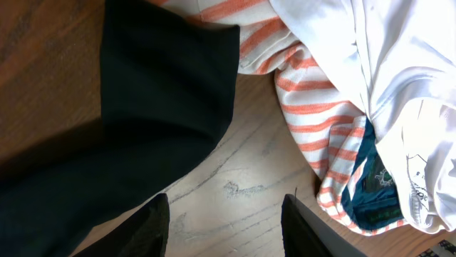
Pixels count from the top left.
Prompt: Figure out the three-component gripper-frame offset to the black cloth at (168,61).
Response: left: 0.043 m, up: 0.045 m, forward: 0.105 m

Prompt: Should the end effector go left or right so it's aligned with the striped garment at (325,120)?
Response: right

Prompt: Please estimate how far the striped garment lies ahead of the gripper tips along its pointing axis.
Response: about 0.123 m

